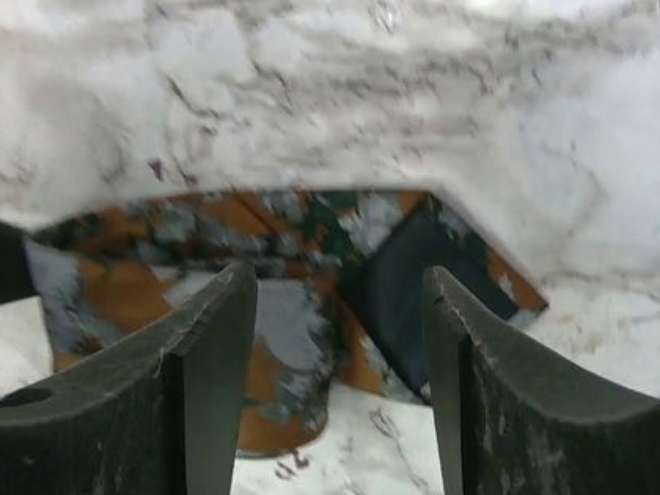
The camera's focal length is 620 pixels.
please estimate depth for the point at 462,456
Somewhere near 9.2 centimetres.
How far from the camera would you say the point at 238,201 is?
Maybe 23.7 centimetres.
which is deeper the point at 423,35 or the point at 140,124
My answer is the point at 140,124.
Is the point at 442,27 farther from the camera than the point at 440,387? Return a boolean.
true
Please estimate how far the point at 238,201 lies from the point at 440,387.
Around 14.0 centimetres, point to point.
Determine the distance from the point at 442,27 to the point at 462,456.
I'd say 14.3 centimetres.
What's the distance from my viewpoint to the point at 520,458?
Its depth is about 5.8 centimetres.
